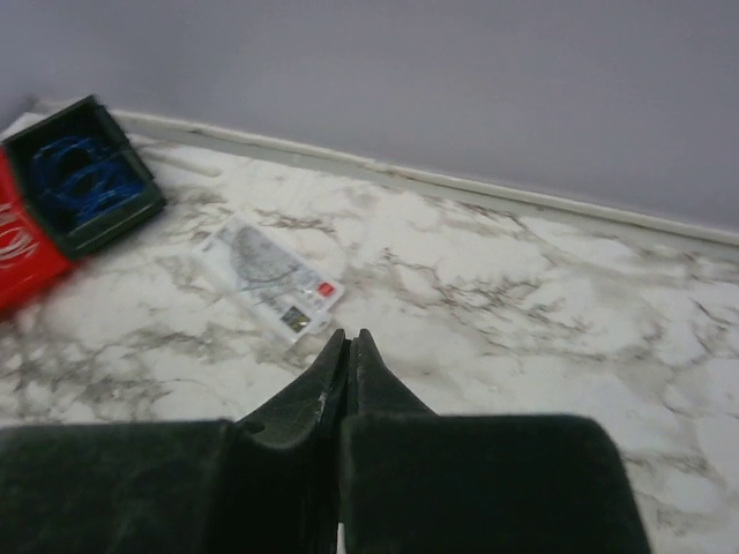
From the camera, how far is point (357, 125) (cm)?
50.1
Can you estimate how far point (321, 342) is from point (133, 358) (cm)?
18.7
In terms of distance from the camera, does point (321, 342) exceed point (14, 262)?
no
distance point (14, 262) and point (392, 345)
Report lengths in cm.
45.6
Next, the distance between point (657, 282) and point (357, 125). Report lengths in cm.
33.6
